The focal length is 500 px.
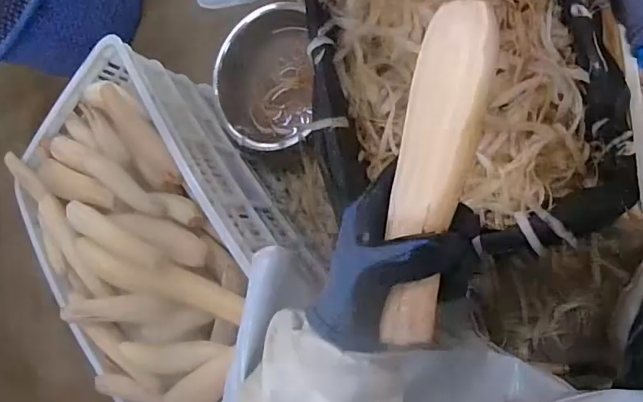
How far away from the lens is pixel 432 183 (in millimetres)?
335

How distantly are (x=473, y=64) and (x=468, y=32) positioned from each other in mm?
23

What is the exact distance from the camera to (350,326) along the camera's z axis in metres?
0.34

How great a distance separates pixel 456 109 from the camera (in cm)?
32.6

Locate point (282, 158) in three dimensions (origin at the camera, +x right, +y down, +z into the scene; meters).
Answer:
(-0.077, -0.080, 0.996)

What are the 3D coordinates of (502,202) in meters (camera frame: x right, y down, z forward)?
(0.223, 0.003, 0.596)

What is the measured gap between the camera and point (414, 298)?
33.7 centimetres

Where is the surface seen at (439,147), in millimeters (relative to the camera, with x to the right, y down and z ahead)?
(81, -36, 334)

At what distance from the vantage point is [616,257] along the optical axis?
2.535 feet

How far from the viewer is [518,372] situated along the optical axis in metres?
0.59

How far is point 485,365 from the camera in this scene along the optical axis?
58.6 cm

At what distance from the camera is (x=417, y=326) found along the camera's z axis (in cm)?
33.4

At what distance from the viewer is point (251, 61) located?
982 mm
